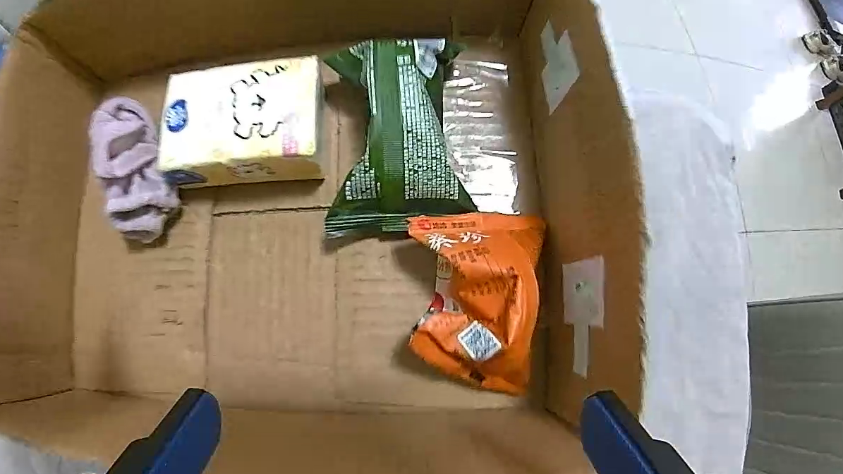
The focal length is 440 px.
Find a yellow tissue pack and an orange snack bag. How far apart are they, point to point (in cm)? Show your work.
Yellow tissue pack: at (243, 128), depth ≈ 20.9 cm
Orange snack bag: at (480, 298), depth ≈ 20.1 cm
Gap across the image ≈ 14.8 cm
Depth gap = 20.9 − 20.1 = 0.8 cm
Straight-line distance = √(gap across the image² + depth gap²) = √(14.8² + 0.8²) = 14.8 cm
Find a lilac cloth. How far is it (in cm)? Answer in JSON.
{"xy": [130, 174], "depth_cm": 21.0}
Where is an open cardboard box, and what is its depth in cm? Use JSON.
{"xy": [585, 184], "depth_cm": 18.1}
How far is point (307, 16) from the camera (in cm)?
23.4
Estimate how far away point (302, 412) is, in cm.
23.4
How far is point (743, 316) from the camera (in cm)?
24.1
